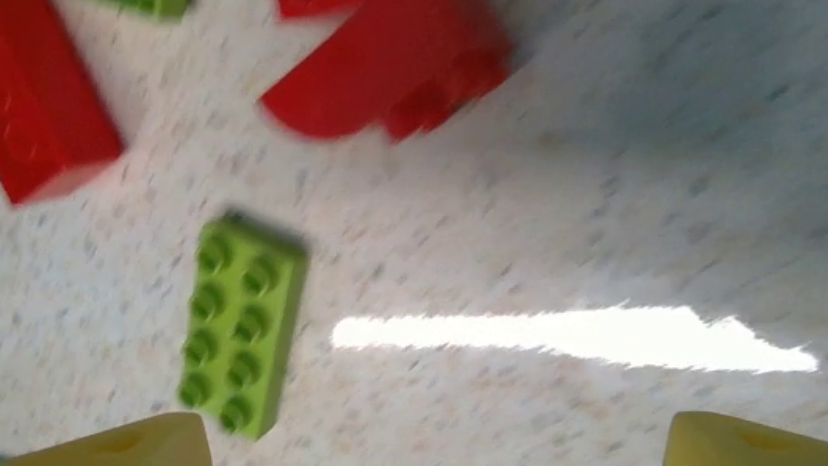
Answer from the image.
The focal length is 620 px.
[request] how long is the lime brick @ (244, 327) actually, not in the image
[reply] 0.064 meters
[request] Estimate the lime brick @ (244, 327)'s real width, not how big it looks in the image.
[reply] 0.031 meters
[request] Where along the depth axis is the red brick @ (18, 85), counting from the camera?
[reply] 0.176 meters
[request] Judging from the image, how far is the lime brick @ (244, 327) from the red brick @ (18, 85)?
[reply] 0.097 meters
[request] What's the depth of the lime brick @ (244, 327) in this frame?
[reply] 0.177 meters
